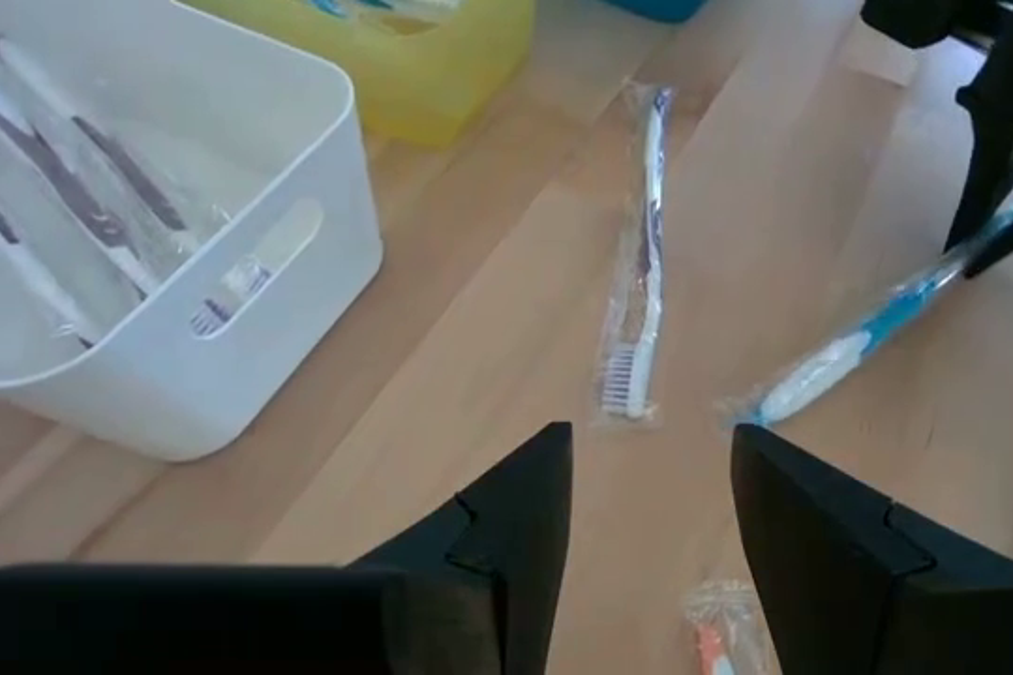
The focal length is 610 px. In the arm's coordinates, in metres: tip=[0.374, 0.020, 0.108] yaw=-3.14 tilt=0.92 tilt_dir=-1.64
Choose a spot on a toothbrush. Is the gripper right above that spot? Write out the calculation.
Toothbrush: at (633, 355)
Where the gripper would land: (594, 581)
Gap right in the image ≈ 0.014 m
Gap up in the image ≈ 0.085 m
Image right, in the arm's axes = (cos(yaw), sin(yaw)) = (cos(-3.14), sin(-3.14)) = (-1.000, -0.002)
Image up, in the arm's axes = (-sin(yaw), cos(yaw)) = (0.002, -1.000)
Move = gap right × image right + gap up × image up = 0.014 × (-1.000, -0.002) + 0.085 × (0.002, -1.000) = (-0.014, -0.085) m
New position = tip + move = (0.374, 0.020) + (-0.014, -0.085) = (0.360, -0.065) m
Length of the move = √((-0.014)² + (-0.085)²) = 0.086 m
Lined up (within 0.02 m)? 0.086 ≥ 0.02, so no
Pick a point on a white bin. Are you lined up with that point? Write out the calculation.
White bin: at (179, 75)
Where the gripper would land: (594, 581)
Gap right in the image ≈ -0.175 m
Gap up in the image ≈ 0.180 m
Image right, in the arm's axes = (cos(yaw), sin(yaw)) = (cos(-3.14), sin(-3.14)) = (-1.000, -0.002)
Image up, in the arm's axes = (-sin(yaw), cos(yaw)) = (0.002, -1.000)
Move = gap right × image right + gap up × image up = -0.175 × (-1.000, -0.002) + 0.180 × (0.002, -1.000) = (0.175, -0.180) m
New position = tip + move = (0.374, 0.020) + (0.175, -0.180) = (0.549, -0.160) m
Length of the move = √(0.175² + (-0.180)²) = 0.251 m
Lined up (within 0.02 m)? 0.251 ≥ 0.02, so no
